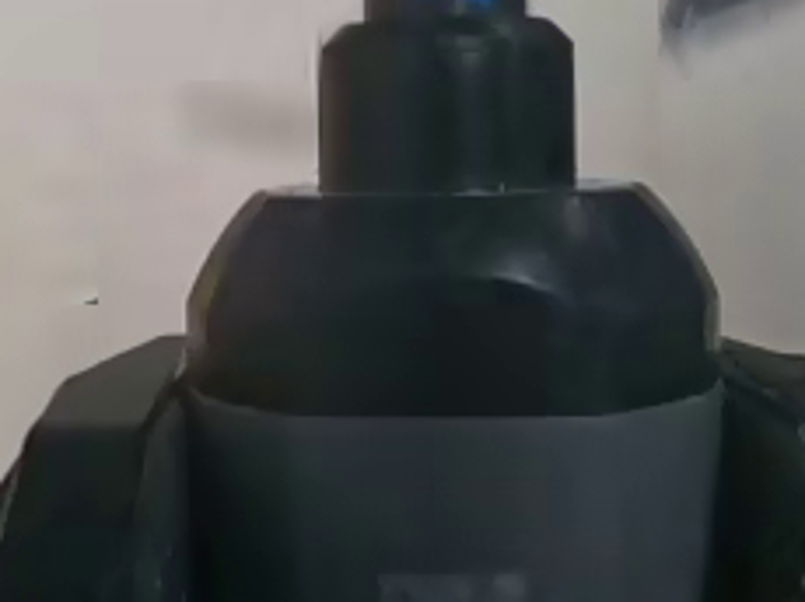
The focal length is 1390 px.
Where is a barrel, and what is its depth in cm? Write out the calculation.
Position in the image: (453, 463)
Endpoints: (187, 430), (719, 430)
Size in the image = 719 − 187 = 532 px
Actual size ≈ 3.1 cm
Distance from the camera = focal length × actual size ÷ size in the image = 1390 × 3.1 ÷ 532 = 8.1 cm
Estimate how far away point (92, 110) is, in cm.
34.0
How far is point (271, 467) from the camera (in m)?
0.080
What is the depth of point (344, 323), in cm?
7.7
